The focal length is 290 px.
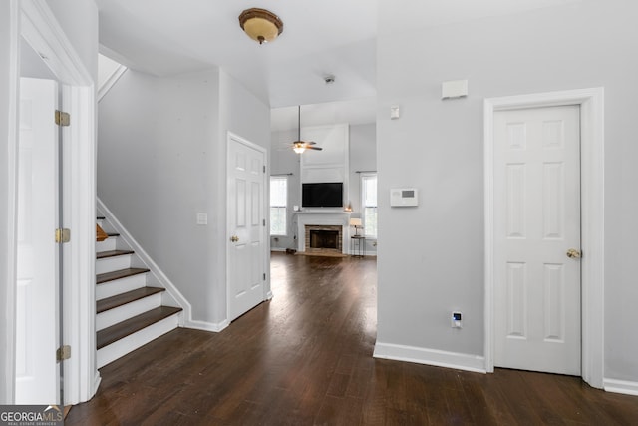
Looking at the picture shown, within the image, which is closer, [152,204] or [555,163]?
[555,163]

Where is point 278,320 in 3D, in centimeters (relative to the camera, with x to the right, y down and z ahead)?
(-47, 125, 336)

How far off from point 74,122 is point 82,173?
336mm

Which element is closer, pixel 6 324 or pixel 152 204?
pixel 6 324

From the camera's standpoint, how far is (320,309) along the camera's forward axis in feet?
12.2

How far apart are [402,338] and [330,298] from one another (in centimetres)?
179

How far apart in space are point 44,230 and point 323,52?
8.73 feet

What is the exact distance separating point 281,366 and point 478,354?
5.21 feet

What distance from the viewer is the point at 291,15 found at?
232cm

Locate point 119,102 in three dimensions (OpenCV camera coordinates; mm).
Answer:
(-2404, -1331, 3477)

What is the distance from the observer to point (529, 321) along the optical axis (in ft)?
7.60

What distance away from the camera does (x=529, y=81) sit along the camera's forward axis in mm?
2203

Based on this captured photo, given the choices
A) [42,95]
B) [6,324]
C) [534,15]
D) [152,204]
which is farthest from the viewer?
[152,204]

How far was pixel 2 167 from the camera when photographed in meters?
1.00

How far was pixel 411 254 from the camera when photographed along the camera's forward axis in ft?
8.13

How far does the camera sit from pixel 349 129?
28.1ft

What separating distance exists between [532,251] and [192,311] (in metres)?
3.32

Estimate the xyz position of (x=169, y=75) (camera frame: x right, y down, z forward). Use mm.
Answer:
(-1692, -1562, 3281)

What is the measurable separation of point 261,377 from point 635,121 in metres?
3.28

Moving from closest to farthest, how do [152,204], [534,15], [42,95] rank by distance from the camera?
[42,95] < [534,15] < [152,204]

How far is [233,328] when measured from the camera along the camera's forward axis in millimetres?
3148

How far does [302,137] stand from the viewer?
350 inches

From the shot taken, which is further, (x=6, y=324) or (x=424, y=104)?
(x=424, y=104)
